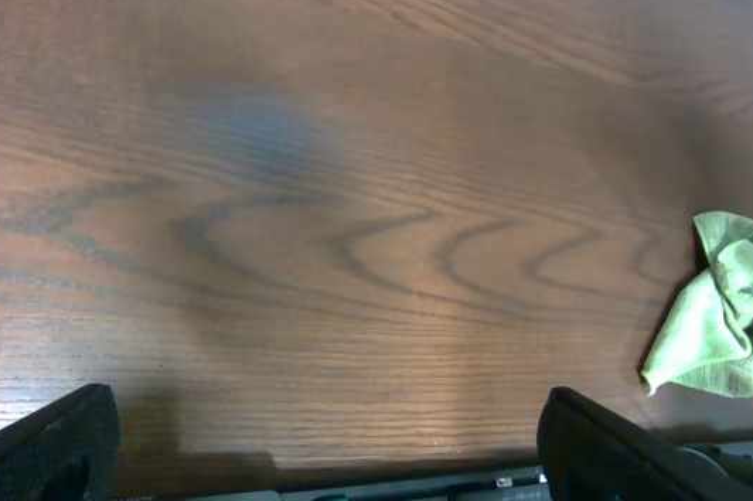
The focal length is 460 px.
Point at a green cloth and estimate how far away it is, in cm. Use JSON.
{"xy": [712, 350], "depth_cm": 46.4}
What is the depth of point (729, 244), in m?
0.506
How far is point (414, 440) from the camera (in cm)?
35.6
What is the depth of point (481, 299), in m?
0.403
